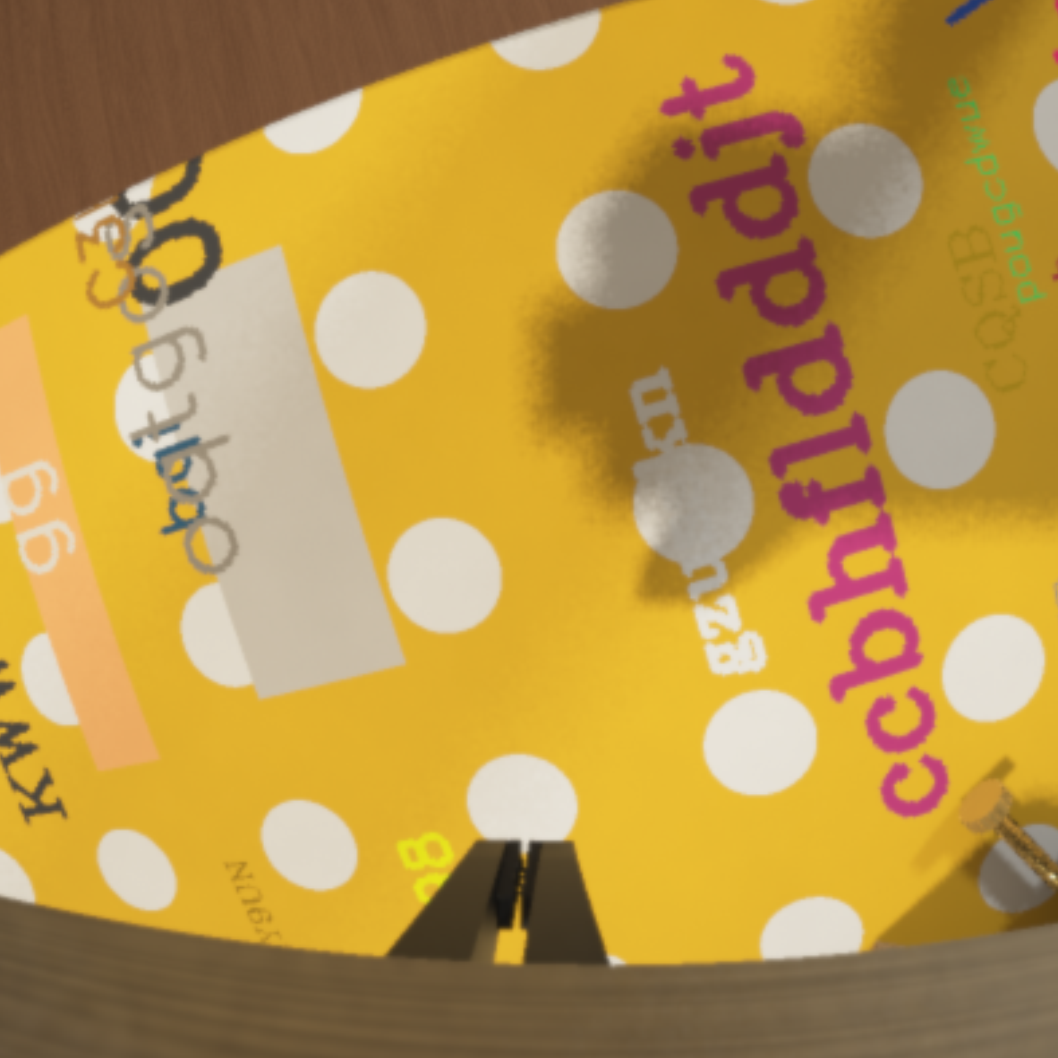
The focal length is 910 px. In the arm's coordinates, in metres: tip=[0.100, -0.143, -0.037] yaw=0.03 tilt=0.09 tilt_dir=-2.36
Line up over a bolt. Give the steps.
Bolt: at (994, 814)
Where the gripper would land: (563, 722)
Error right in the image ≈ 0.090 m
Error up in the image ≈ -0.019 m
Image right, in the arm's axes = (cos(yaw), sin(yaw)) = (cos(0.03), sin(0.03)) = (1.000, 0.030)
Image up, in the arm's axes = (-sin(yaw), cos(yaw)) = (-0.030, 1.000)
Move = error right * image right + error up * image up = 0.090 * (1.000, 0.030) + (-0.019) * (-0.030, 1.000) = (0.091, -0.016) m
Target = tip + move = (0.100, -0.143) + (0.091, -0.016) = (0.191, -0.159) m
Distance to move = sqrt(0.091^2 + (-0.016)^2) = 0.092 m
Already lined up (within 0.02 m)? 0.092 >= 0.02, so no
